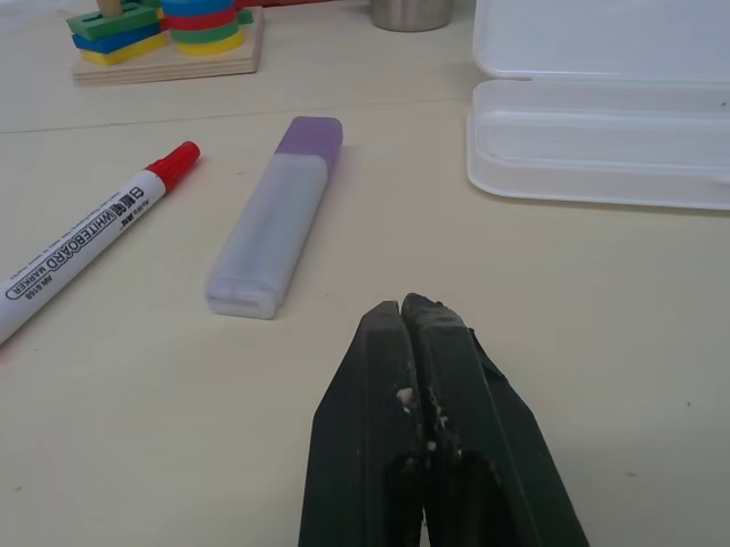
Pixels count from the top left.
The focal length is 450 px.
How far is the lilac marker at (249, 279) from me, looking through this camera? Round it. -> 16 cm
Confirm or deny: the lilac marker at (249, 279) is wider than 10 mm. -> yes
